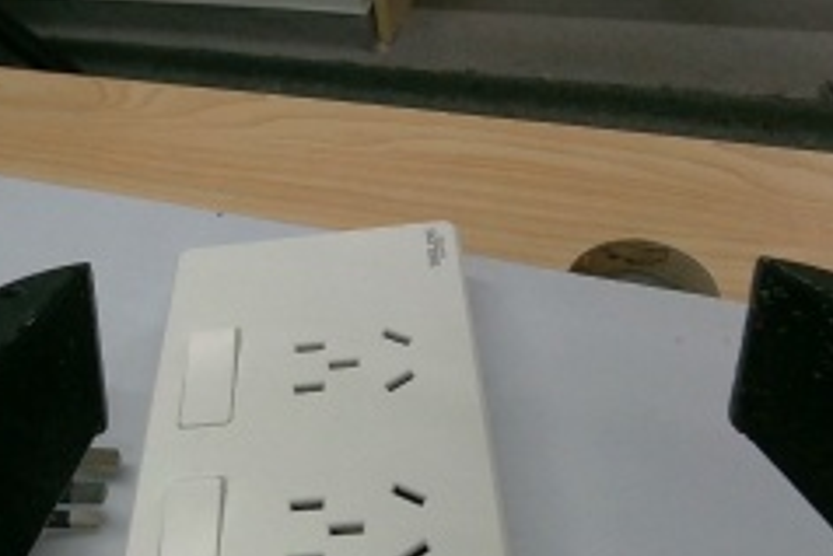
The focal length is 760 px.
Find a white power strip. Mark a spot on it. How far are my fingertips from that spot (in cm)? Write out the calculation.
Where the fingertips would meet: at (412, 292), depth ~ 11.2 cm
White power strip: at (320, 550), depth ~ 16.5 cm
Forward = object depth - fingertip depth = 16.5 - 11.2 = 5.3 cm
Right of the fingertips ~ -1.6 cm
Down from the fingertips ~ 6.0 cm
Straight-line distance = sqrt(forward**2 + right**2 + down**2) = sqrt(5.3**2 + (-1.6)**2 + 6.0**2) = 8.2 cm
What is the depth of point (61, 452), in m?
0.08
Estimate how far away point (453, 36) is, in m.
1.50
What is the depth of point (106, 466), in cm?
20.9
